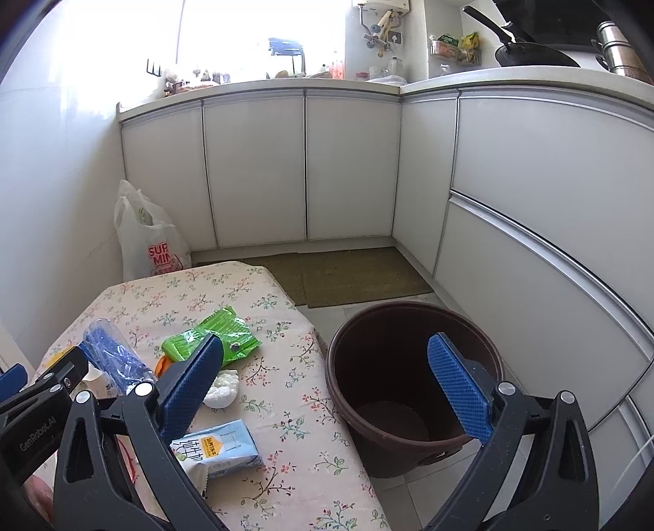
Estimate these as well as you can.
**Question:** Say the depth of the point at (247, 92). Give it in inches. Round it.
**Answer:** 30 inches.

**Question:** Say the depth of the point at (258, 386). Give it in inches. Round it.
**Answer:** 12 inches.

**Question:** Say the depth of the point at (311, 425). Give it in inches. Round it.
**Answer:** 10 inches.

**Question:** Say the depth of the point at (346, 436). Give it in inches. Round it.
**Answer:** 10 inches.

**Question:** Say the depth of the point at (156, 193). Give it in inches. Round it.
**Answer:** 34 inches.

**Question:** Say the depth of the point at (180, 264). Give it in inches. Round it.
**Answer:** 36 inches.

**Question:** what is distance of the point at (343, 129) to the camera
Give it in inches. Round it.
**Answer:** 36 inches.

